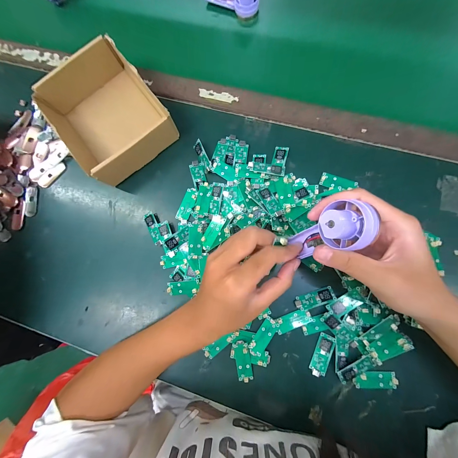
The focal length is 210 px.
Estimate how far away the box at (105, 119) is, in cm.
31.2
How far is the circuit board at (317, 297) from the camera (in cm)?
27.8
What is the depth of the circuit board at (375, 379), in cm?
26.1
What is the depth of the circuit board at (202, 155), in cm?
31.4
